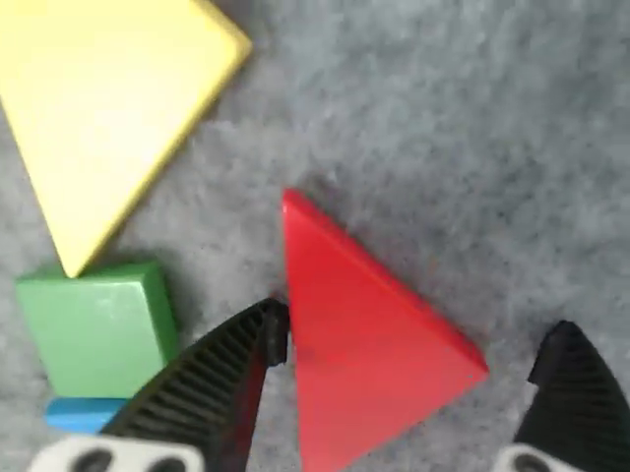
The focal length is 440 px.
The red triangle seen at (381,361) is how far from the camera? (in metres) Close to 0.106 metres.
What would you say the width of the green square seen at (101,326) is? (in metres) That'd be about 0.032 metres.
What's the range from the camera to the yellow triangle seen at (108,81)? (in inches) 3.1 inches or so.
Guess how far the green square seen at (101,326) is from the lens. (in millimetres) The depth is 104 millimetres.
